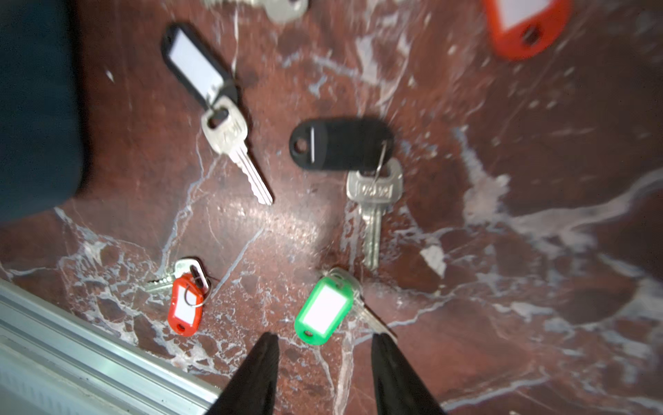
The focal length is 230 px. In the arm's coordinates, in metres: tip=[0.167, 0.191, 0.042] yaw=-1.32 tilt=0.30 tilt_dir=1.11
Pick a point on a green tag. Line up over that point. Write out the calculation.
Green tag: pixel (328, 306)
Where the gripper would land: (335, 304)
Gap right in the picture ≈ -0.003 m
Gap up in the picture ≈ -0.001 m
Picture right, in the arm's axes = (cos(yaw), sin(yaw)) = (cos(-1.32), sin(-1.32)) = (0.248, -0.969)
Picture up, in the arm's axes = (-sin(yaw), cos(yaw)) = (0.969, 0.248)
Move = gap right × picture right + gap up × picture up = -0.003 × (0.248, -0.969) + (-0.001) × (0.969, 0.248) = (-0.002, 0.003) m
Target = tip + move = (0.167, 0.191) + (-0.002, 0.003) = (0.165, 0.194) m
Distance to move = √((-0.002)² + 0.003²) = 0.004 m
Already lined up (within 0.02 m)? 0.004 < 0.02, so yes
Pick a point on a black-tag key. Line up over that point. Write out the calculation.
Black-tag key: pixel (344, 143)
Where the gripper would land: (335, 304)
Gap right in the picture ≈ 0.001 m
Gap up in the picture ≈ 0.073 m
Picture right, in the arm's axes = (cos(yaw), sin(yaw)) = (cos(-1.32), sin(-1.32)) = (0.248, -0.969)
Picture up, in the arm's axes = (-sin(yaw), cos(yaw)) = (0.969, 0.248)
Move = gap right × picture right + gap up × picture up = 0.001 × (0.248, -0.969) + 0.073 × (0.969, 0.248) = (0.071, 0.017) m
Target = tip + move = (0.167, 0.191) + (0.071, 0.017) = (0.238, 0.208) m
Distance to move = √(0.071² + 0.017²) = 0.073 m
Already lined up (within 0.02 m)? 0.073 ≥ 0.02, so no
